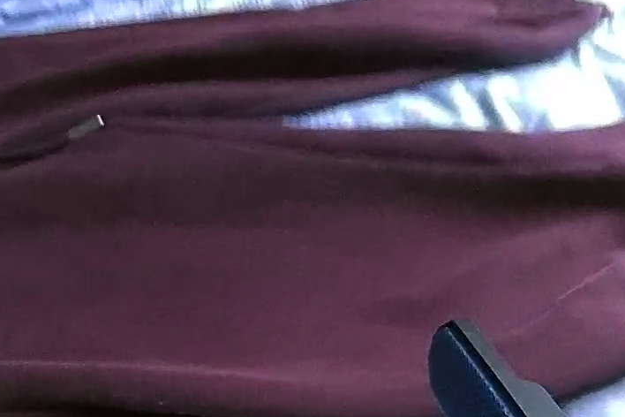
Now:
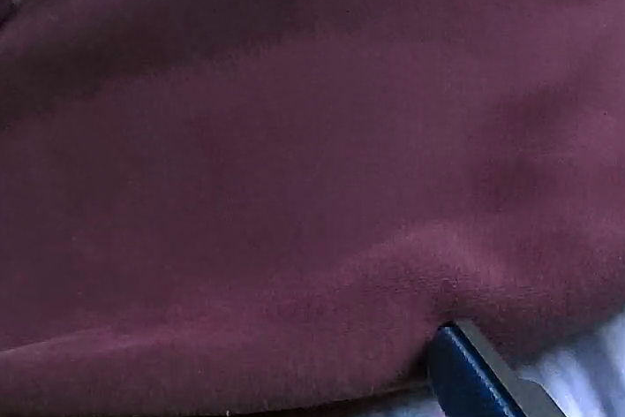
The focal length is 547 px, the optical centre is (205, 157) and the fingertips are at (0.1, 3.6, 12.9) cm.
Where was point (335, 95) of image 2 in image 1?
[277, 272]
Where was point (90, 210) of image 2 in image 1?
[92, 302]
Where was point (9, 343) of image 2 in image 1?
[6, 357]
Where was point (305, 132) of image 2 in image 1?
[252, 290]
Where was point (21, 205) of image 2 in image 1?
[41, 285]
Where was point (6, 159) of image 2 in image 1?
[36, 250]
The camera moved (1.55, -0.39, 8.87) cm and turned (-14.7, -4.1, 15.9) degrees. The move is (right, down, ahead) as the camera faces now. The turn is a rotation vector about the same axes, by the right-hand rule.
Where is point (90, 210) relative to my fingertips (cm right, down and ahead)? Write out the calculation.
Match in image 1: (92, 302)
Lens distortion: small
With the camera's turn undone = (92, 302) rotated by (14.7, 4.1, -15.9) degrees = (158, 178)
Shift in x = 158 - 90 = 68 px
Pixels from centre = 158 - 205 = -47 px
Depth = (focal length * move right - pixels from centre * move ahead) / shift = (547 * 1.55 - (-47) * 8.87) / 68 = (847.85 - (-416.89)) / 68 = 1264.74 / 68 = 18.6 cm
Right of the camera = (x - centre x) * depth / focal length = (90 - 205) * 18.6 / 547 = -3.9 cm
Down from the camera = (y - centre y) * depth / focal length = (210 - 157) * 18.6 / 547 = 1.8 cm
From the fingertips = (right, down, depth) - fingertips = (-3.9, 1.8, 18.6) - (0.1, 3.6, 12.9) = (-4.0, -1.8, 5.7) cm
Between the fingers? no
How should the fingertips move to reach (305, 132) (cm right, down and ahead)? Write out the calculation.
Match in image 1: (252, 290)
Lens distortion: small
With the camera's turn undone = (252, 290) rotated by (14.7, 4.1, -15.9) degrees = (305, 126)
Shift in y = 126 - 132 = -6 px, too small to triangulate
Estimated depth ≈ 17.0 cm
Right of the camera = (x - centre x) * depth / focal length = (305 - 205) * 17.0 / 547 = 3.1 cm
Down from the camera = (y - centre y) * depth / focal length = (132 - 157) * 17.0 / 547 = -0.8 cm
From the fingertips = (right, down, depth) - fingertips = (3.1, -0.8, 17.0) - (0.1, 3.6, 12.9) = (3.0, -4.4, 4.1) cm
Between the fingers? no
